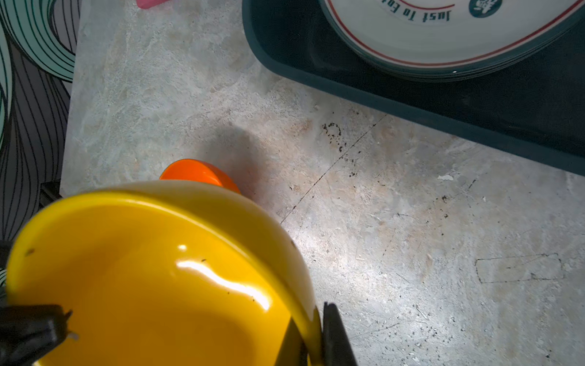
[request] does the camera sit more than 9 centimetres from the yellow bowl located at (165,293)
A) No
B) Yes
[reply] B
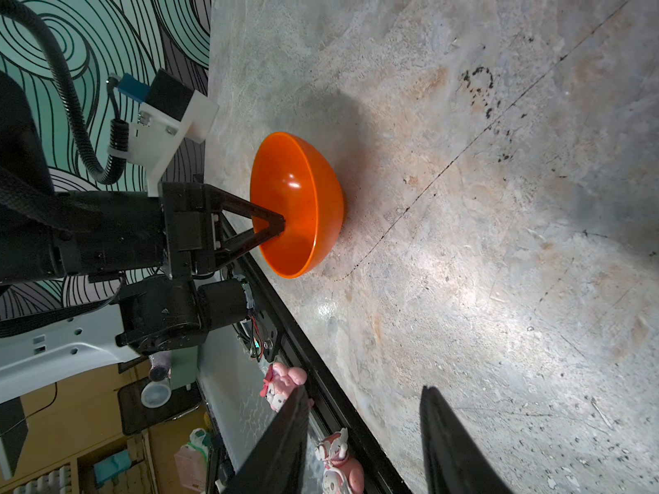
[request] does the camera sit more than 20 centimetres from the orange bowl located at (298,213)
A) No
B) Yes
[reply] B
